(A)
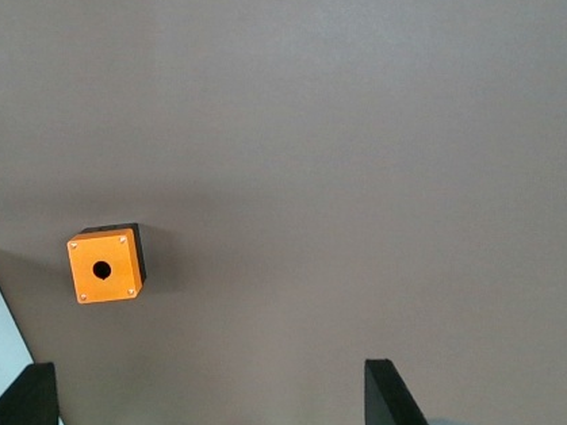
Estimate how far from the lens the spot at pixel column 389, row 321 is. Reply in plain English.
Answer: From where the picture was taken, the spot at pixel column 389, row 321 is about 27.5 inches away.
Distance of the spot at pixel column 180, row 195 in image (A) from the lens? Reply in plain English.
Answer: From the lens, the spot at pixel column 180, row 195 in image (A) is about 25.6 inches away.
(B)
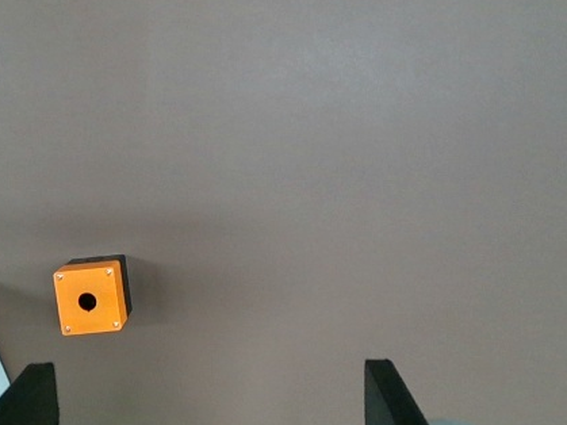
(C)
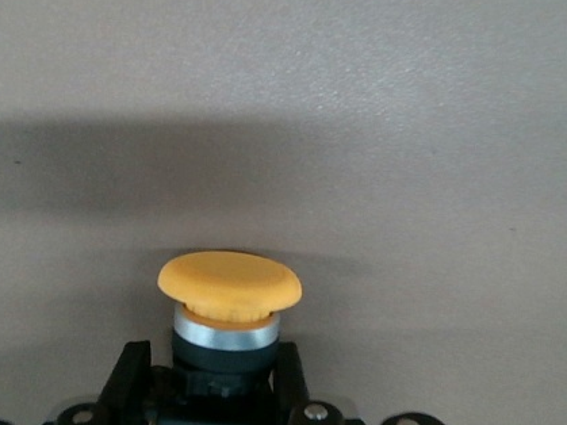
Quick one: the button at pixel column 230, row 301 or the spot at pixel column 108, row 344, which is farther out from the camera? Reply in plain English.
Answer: Measured from the camera, the farther of the spot at pixel column 108, row 344 and the button at pixel column 230, row 301 is the spot at pixel column 108, row 344.
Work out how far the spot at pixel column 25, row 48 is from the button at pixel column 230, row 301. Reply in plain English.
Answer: Taking depth into account, the spot at pixel column 25, row 48 and the button at pixel column 230, row 301 are 3.5 inches apart.
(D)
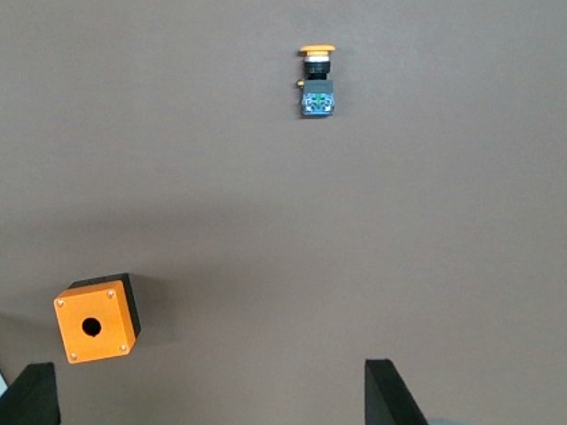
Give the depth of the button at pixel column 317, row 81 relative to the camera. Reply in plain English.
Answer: In this image, the depth of the button at pixel column 317, row 81 is roughly 22.5 inches.
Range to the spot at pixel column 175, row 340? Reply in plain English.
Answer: The spot at pixel column 175, row 340 lies at roughly 25.5 inches from the camera.
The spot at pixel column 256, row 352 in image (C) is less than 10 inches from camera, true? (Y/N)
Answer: Y
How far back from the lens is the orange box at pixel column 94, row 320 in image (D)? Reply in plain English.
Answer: The orange box at pixel column 94, row 320 in image (D) has a depth from the camera of 23.0 inches.
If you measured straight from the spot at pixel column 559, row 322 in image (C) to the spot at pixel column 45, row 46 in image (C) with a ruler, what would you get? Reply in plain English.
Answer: A string stretched from the spot at pixel column 559, row 322 in image (C) to the spot at pixel column 45, row 46 in image (C) would measure 6.8 inches.
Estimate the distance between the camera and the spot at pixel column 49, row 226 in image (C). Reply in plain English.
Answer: In camera coordinates, the spot at pixel column 49, row 226 in image (C) has a depth of 5.8 inches.
